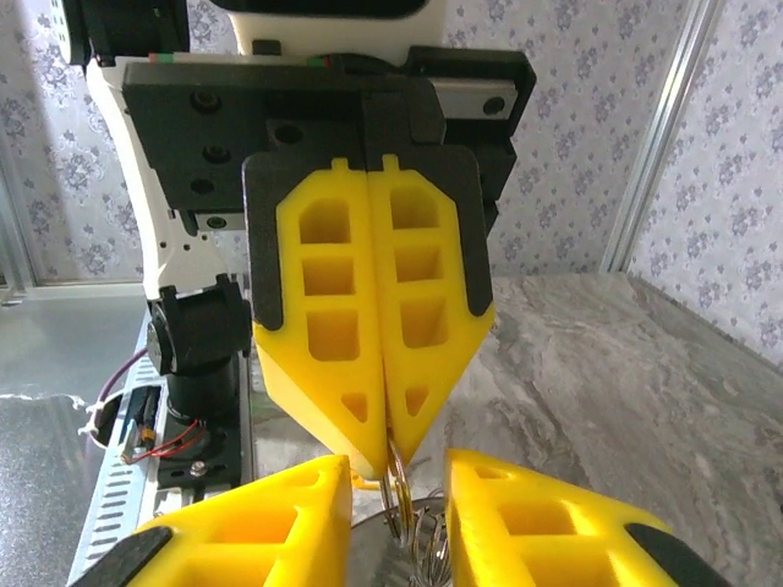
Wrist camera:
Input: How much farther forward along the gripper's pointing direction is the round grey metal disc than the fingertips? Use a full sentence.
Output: For the fingertips to be even with the round grey metal disc, the arm must advance 174 millimetres.
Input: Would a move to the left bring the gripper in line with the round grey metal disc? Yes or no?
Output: Yes
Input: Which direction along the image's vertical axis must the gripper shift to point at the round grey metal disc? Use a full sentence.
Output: To line up on the round grey metal disc, the camera view shows the gripper should go down.
